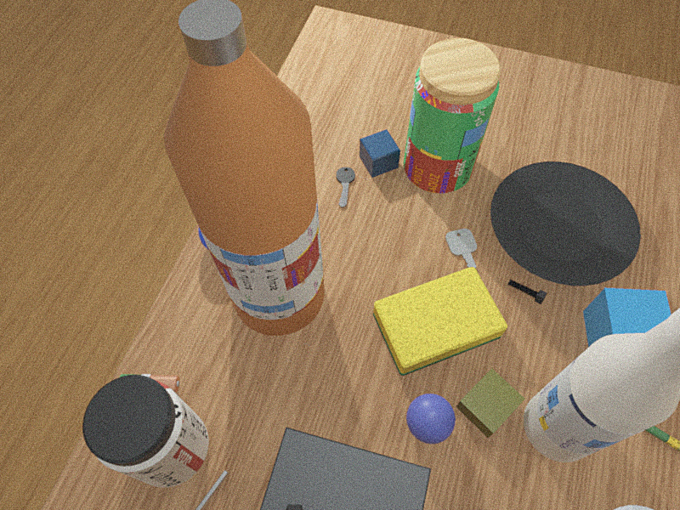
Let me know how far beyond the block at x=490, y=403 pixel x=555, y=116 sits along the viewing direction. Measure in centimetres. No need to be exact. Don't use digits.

Eighteen centimetres.

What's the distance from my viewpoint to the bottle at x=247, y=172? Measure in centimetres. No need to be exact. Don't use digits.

Thirty-one centimetres.

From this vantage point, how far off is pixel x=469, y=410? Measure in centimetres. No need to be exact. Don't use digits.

Forty-seven centimetres.

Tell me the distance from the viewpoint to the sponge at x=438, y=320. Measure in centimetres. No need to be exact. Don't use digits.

Fifty centimetres.

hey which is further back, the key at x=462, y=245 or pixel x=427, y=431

The key at x=462, y=245.

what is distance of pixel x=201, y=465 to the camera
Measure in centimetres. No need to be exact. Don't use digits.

Forty-six centimetres.

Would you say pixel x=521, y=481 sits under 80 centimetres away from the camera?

Yes.

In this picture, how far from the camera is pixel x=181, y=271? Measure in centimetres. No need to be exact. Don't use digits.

Fifty-six centimetres.

